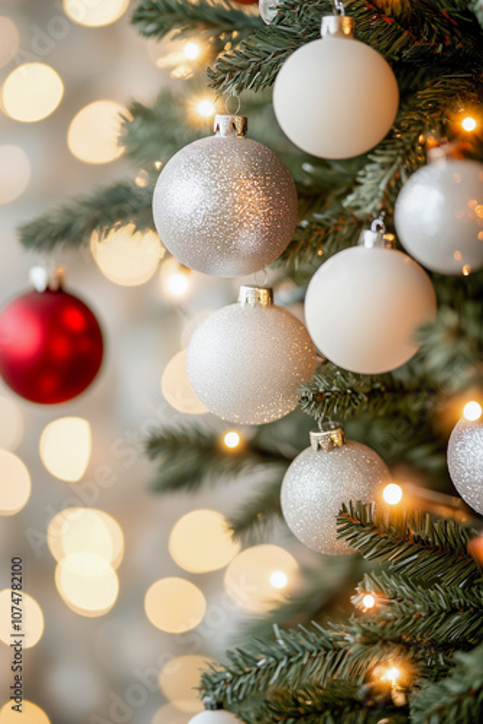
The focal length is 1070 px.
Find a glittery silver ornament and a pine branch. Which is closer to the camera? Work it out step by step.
Glittery silver ornament: pixel (226, 203), depth ≈ 48.6 cm
Pine branch: pixel (201, 458), depth ≈ 68.9 cm
Comparison: 48.6 < 68.9
Closer to the camera: glittery silver ornament
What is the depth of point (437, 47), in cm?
49.3
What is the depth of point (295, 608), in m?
0.67
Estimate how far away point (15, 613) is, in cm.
81.6
